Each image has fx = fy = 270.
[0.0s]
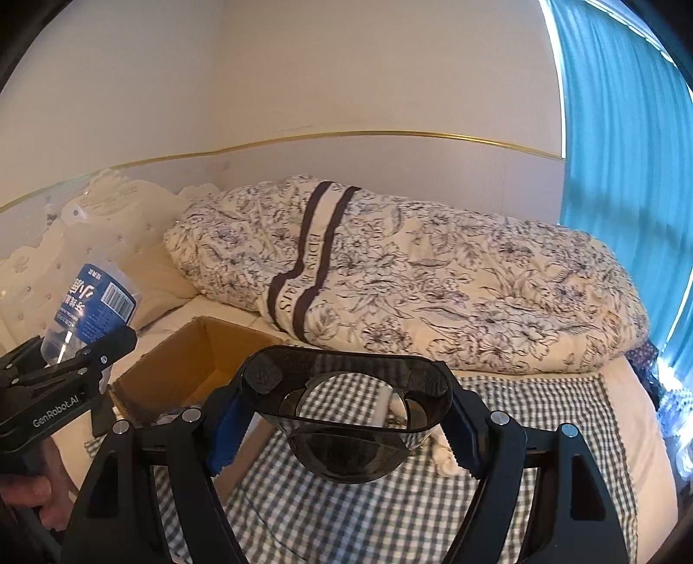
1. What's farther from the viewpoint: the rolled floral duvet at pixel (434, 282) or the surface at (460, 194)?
The surface at (460, 194)
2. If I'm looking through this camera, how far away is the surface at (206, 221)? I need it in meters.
0.830 m
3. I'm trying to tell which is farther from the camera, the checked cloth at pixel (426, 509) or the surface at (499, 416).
The checked cloth at pixel (426, 509)
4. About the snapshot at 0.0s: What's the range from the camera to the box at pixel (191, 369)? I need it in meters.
0.470 m
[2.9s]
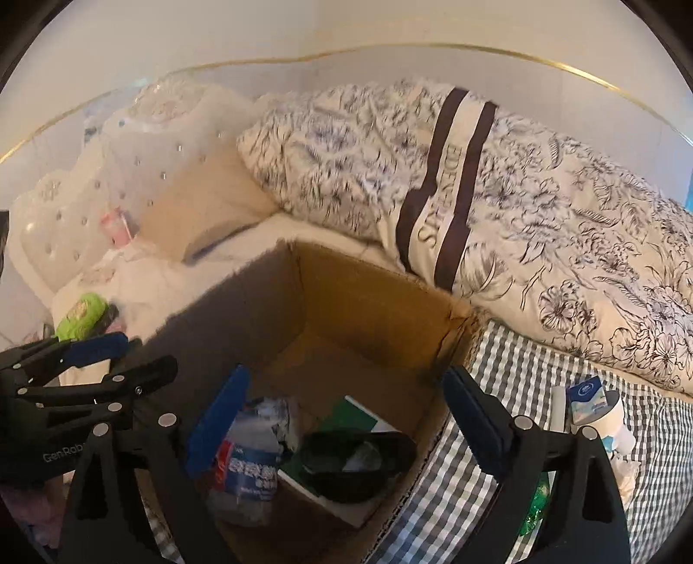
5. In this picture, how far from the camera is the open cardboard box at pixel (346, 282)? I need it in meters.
0.279 m
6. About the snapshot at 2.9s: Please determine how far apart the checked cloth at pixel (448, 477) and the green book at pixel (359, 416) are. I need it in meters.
0.135 m
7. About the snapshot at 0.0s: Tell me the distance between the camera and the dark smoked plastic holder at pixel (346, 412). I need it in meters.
0.463 m
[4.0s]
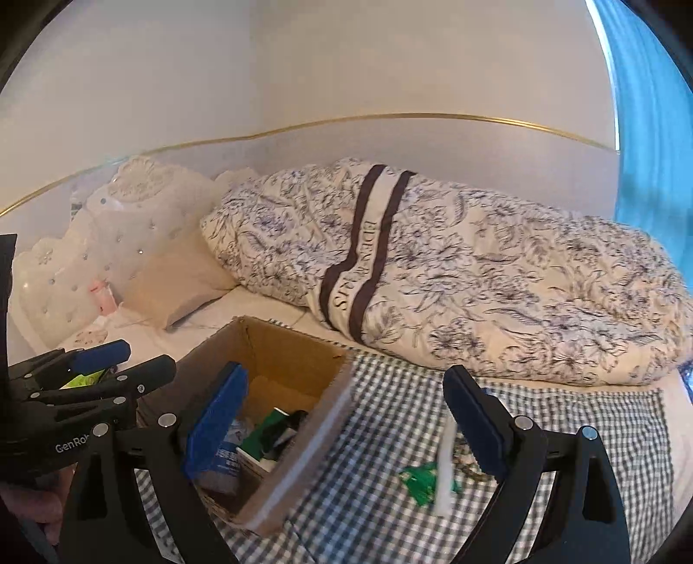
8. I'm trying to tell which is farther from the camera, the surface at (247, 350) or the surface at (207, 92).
The surface at (207, 92)
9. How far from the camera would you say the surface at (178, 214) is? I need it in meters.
1.033 m
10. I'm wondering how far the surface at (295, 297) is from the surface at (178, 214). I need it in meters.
0.827 m
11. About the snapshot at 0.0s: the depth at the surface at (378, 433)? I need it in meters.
0.076 m
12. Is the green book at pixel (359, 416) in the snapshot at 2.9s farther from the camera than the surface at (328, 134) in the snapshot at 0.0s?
Nope
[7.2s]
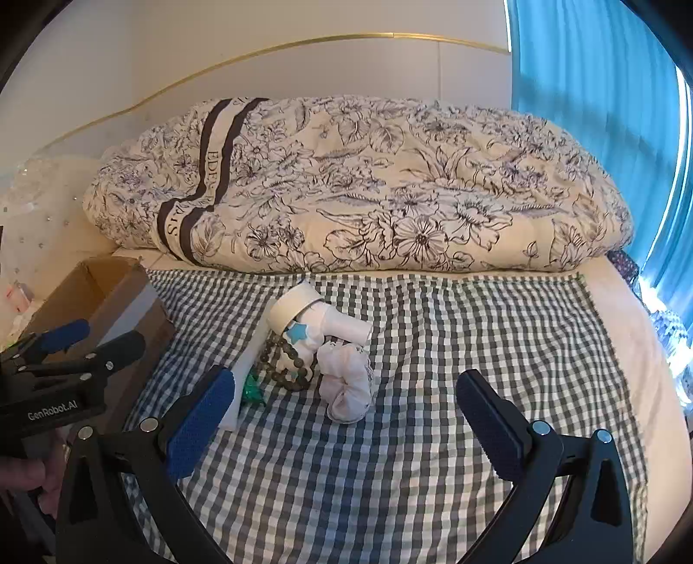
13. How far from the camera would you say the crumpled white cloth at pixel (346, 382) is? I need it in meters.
0.273 m
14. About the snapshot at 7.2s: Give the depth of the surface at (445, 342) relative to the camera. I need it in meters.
0.320 m
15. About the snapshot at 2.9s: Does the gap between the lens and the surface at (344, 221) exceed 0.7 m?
Nope
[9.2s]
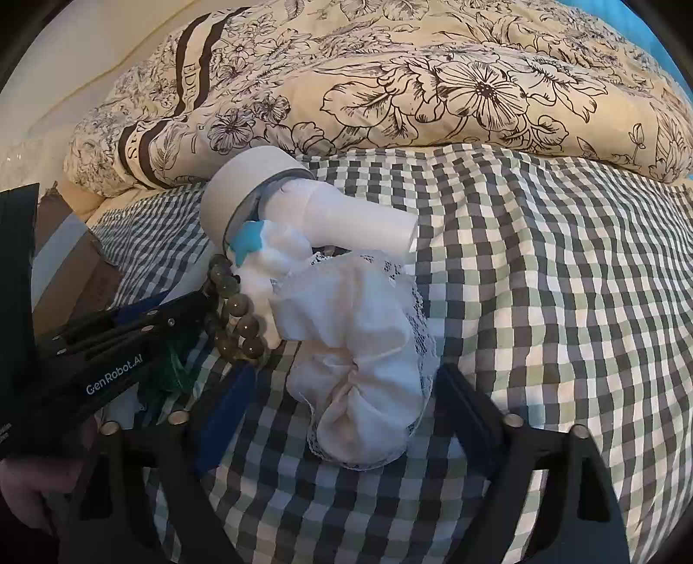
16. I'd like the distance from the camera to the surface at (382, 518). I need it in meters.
0.080 m
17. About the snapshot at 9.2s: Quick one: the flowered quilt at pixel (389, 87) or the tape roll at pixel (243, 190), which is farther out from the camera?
The flowered quilt
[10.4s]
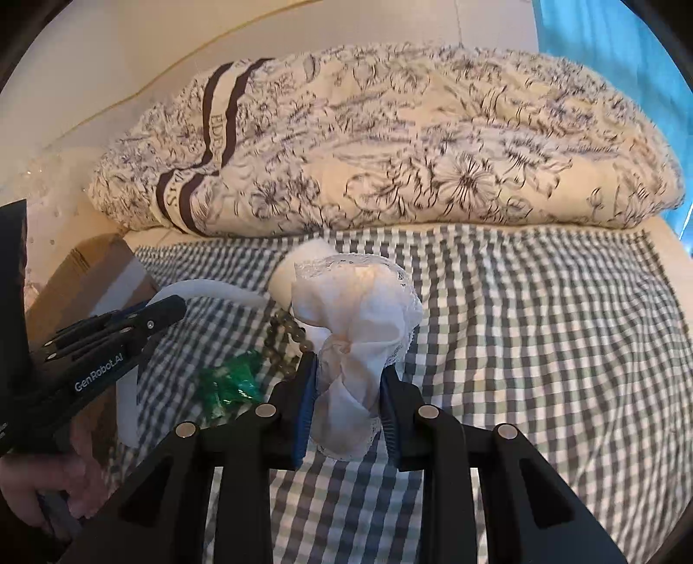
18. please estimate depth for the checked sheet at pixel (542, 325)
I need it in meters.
0.199 m
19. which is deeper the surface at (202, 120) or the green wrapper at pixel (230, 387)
The surface at (202, 120)
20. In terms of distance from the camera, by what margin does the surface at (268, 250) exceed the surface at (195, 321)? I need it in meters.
0.074 m
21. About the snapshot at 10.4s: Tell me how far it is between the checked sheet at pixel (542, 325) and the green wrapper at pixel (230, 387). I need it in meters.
0.289 m
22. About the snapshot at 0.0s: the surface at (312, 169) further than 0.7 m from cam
Yep
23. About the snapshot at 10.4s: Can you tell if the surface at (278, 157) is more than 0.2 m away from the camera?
Yep
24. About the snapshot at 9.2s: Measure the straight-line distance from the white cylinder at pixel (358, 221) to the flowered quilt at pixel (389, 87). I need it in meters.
0.160 m
